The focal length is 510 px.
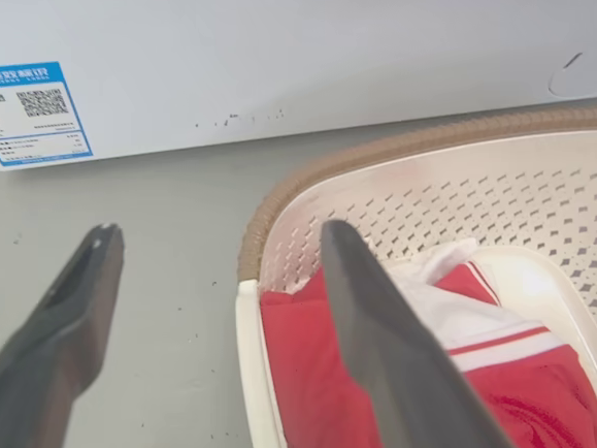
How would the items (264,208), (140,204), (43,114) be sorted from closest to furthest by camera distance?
(264,208), (43,114), (140,204)

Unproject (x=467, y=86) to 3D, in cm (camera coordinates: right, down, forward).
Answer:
(13.5, -11.2, 42.1)

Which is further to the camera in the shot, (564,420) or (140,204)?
(140,204)

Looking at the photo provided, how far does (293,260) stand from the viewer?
0.346 meters

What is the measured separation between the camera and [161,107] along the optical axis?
0.354 metres

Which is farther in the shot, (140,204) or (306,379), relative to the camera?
(140,204)

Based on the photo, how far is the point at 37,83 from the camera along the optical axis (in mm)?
299

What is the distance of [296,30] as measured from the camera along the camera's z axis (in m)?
0.317

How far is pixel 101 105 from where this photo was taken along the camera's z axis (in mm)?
335

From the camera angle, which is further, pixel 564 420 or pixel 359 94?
pixel 359 94

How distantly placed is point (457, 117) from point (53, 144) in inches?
13.63

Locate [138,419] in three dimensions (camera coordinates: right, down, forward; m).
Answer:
(-0.111, 0.137, 0.346)

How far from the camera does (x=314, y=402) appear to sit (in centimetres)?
29.9

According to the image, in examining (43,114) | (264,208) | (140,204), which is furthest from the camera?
(140,204)

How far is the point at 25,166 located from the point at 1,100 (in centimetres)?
9.1

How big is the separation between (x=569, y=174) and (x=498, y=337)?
0.119m

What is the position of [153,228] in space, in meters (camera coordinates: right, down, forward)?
(-0.120, 0.004, 0.407)

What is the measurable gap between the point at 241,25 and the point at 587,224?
285 mm

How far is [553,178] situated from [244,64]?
0.715 feet

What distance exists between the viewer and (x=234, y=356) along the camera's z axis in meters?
0.371

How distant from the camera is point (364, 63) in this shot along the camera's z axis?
0.363m

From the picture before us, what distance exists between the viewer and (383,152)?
0.283 m

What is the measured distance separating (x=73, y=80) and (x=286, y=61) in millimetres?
141
